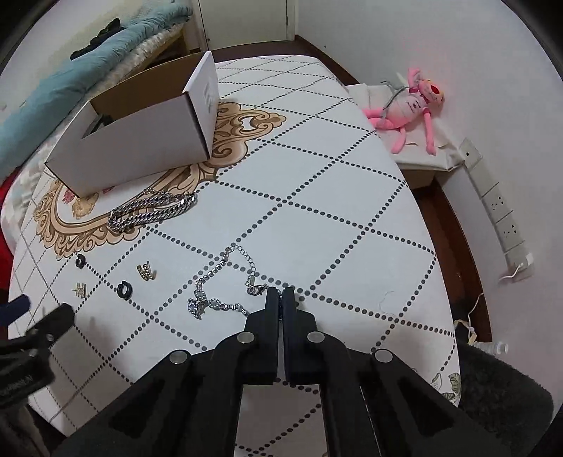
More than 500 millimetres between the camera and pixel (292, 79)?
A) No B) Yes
A
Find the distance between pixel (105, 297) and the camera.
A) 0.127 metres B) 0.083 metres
A
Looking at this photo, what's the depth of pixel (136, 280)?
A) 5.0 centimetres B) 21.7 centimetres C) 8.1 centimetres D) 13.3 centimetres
D
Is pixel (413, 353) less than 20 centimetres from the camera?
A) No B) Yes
B
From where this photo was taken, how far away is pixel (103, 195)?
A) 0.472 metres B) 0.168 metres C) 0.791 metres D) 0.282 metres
B
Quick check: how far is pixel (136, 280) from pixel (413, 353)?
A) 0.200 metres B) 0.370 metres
A
